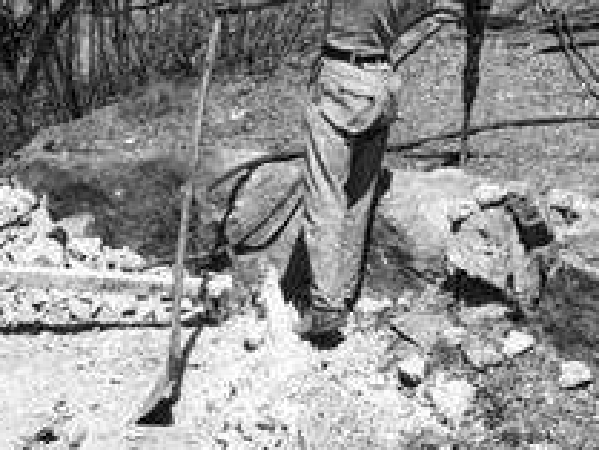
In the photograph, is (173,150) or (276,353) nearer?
(276,353)

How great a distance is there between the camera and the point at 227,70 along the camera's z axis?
838cm

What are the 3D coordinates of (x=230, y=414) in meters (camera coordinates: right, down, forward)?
(-0.23, 0.63, 5.47)

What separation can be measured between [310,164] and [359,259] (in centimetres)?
41

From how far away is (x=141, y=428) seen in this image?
5.48 m

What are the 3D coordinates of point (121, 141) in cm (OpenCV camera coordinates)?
(-83, -39, 755)

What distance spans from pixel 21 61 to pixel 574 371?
157 inches

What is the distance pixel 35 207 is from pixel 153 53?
1679mm

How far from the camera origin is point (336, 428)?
17.4 feet

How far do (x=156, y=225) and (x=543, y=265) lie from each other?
5.78 ft

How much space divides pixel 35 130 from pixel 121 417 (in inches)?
116

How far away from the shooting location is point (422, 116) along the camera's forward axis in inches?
299

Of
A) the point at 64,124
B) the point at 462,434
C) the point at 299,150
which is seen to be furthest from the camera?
the point at 64,124

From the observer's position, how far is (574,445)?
5222 mm

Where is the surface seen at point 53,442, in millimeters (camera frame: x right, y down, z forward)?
(-849, 752, 5602)

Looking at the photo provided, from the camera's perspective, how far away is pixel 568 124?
7304 mm

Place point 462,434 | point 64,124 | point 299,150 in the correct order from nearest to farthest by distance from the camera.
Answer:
point 462,434 → point 299,150 → point 64,124

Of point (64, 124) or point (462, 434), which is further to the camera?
point (64, 124)

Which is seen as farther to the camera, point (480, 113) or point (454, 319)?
point (480, 113)

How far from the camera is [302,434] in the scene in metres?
5.25

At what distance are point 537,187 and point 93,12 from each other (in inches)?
112

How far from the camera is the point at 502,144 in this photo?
7079 mm

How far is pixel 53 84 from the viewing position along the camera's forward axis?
8.34 m
